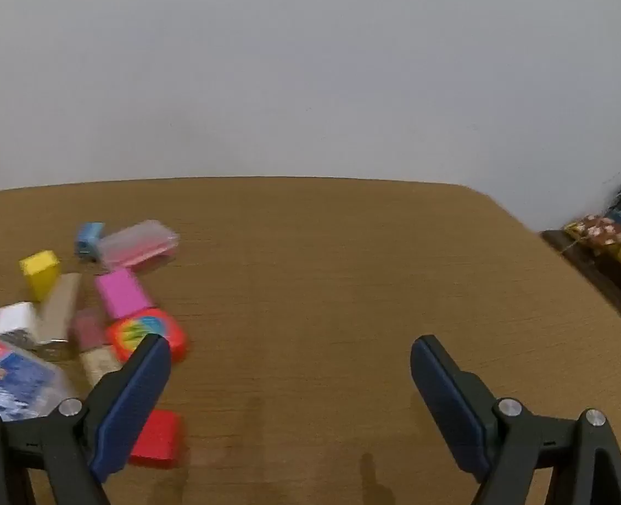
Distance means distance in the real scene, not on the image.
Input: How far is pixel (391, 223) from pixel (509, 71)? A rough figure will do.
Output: approx. 36 cm
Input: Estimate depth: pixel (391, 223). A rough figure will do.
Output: approx. 39 cm
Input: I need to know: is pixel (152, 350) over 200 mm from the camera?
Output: no
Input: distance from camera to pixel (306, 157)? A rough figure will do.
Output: approx. 48 cm
